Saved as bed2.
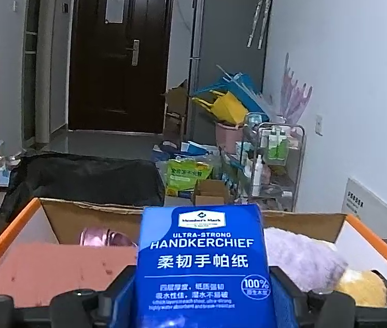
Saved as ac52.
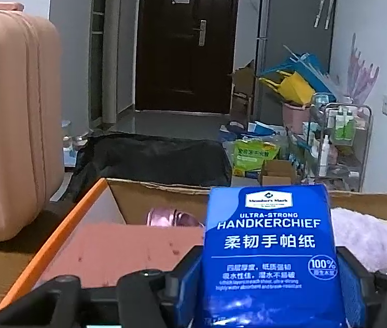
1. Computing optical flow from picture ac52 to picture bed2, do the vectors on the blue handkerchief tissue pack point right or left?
left
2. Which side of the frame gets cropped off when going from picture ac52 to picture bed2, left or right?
left
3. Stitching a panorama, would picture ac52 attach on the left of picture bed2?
yes
